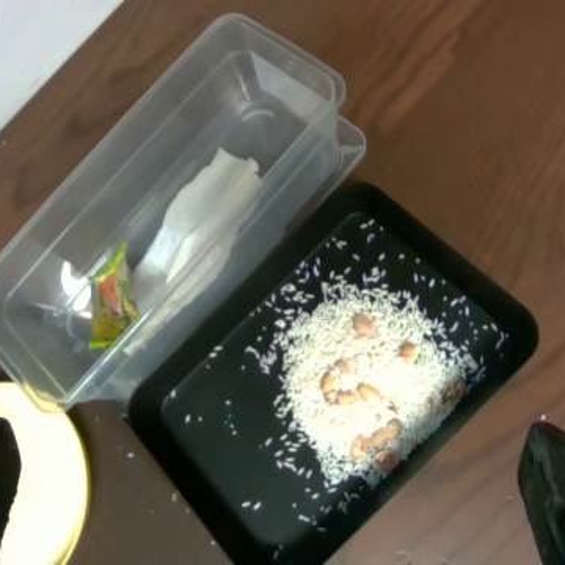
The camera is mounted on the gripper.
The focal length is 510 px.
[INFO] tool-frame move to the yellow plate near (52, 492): 18.3 centimeters to the left / 27.7 centimeters down / 24.8 centimeters forward
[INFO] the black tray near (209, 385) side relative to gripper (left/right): left
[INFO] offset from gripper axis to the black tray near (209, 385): 4.6 centimeters to the left / 18.8 centimeters down
